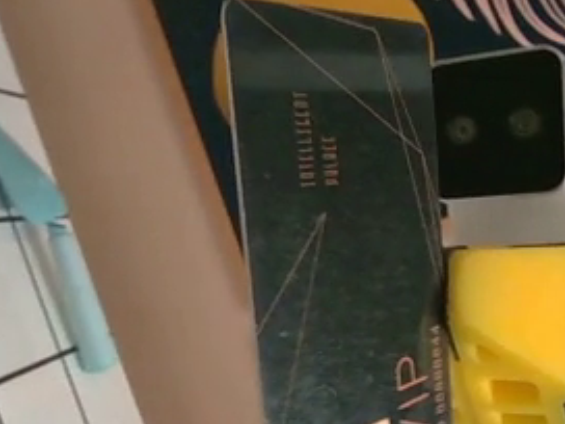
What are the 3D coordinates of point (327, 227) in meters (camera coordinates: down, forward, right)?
(0.003, 0.133, 0.007)

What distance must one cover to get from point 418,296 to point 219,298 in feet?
1.852

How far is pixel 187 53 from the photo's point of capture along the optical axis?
716mm

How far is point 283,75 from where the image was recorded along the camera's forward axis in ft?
0.414

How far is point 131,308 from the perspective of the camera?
2.345 ft

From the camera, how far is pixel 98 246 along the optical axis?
720 millimetres

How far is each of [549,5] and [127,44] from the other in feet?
1.137

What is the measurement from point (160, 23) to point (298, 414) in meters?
0.632

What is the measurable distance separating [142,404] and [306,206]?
2.031ft

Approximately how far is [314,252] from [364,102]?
28 mm

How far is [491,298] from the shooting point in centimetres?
16.1

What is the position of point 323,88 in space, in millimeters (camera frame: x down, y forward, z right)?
(-19, 133, 6)

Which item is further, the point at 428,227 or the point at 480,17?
the point at 480,17

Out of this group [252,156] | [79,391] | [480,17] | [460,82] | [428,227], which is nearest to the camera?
[252,156]

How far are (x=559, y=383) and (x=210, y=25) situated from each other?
59.5 centimetres

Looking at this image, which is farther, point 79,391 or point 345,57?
point 79,391

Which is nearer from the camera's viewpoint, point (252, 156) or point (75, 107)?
point (252, 156)

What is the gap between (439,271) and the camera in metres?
0.157

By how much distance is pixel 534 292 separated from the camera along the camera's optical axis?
0.164 m

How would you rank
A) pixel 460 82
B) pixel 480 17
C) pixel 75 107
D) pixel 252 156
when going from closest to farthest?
1. pixel 252 156
2. pixel 460 82
3. pixel 480 17
4. pixel 75 107

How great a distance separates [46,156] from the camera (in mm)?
666

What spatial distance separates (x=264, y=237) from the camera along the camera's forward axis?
0.122m

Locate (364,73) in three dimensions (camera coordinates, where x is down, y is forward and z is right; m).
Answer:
(-0.023, 0.141, 0.014)
